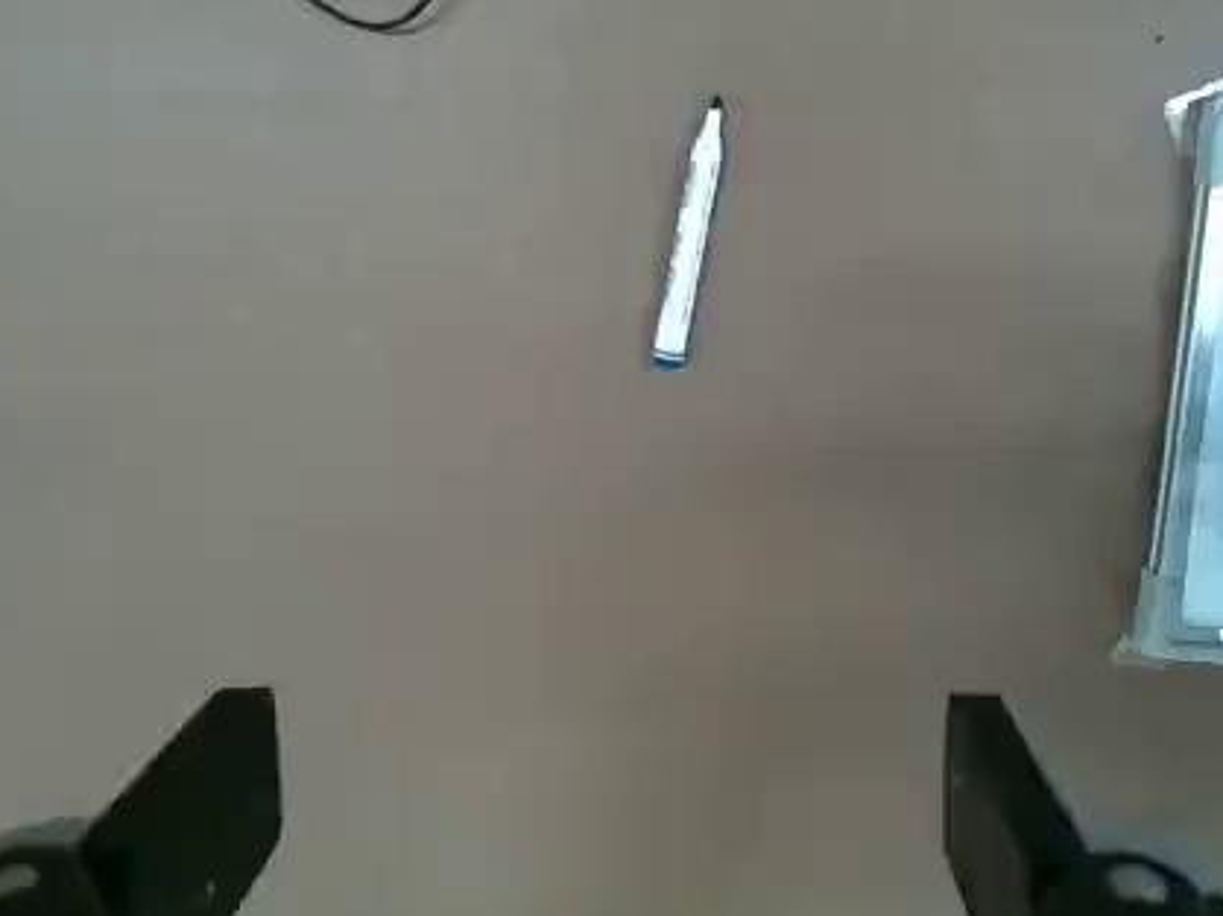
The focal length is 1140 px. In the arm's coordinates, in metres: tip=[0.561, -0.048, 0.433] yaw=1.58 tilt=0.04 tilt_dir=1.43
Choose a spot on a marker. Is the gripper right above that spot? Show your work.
Marker: pixel (709, 147)
Spot straight below the gripper: (646, 329)
Offset right in the image ≈ 0.033 m
Offset up in the image ≈ 0.091 m
Image right, in the arm's axes = (cos(yaw), sin(yaw)) = (cos(1.58), sin(1.58)) = (-0.009, 1.000)
Image up, in the arm's axes = (-sin(yaw), cos(yaw)) = (-1.000, -0.009)
Move = offset right × image right + offset up × image up = 0.033 × (-0.009, 1.000) + 0.091 × (-1.000, -0.009) = (-0.091, 0.032) m
Goal = tip + move = (0.561, -0.048) + (-0.091, 0.032) = (0.470, -0.016) m
Distance to move = √((-0.091)² + 0.032²) = 0.096 m
Lined up (within 0.02 m)? 0.096 ≥ 0.02, so no
